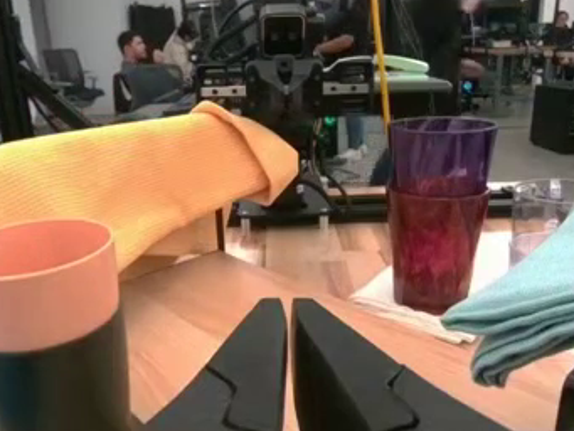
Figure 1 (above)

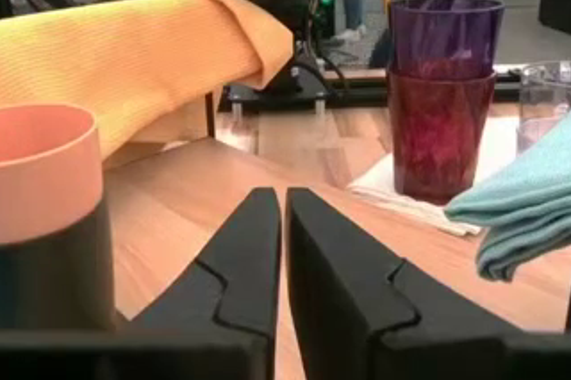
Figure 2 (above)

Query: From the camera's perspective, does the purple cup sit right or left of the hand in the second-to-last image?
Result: Right
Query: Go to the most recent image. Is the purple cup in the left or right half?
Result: Right
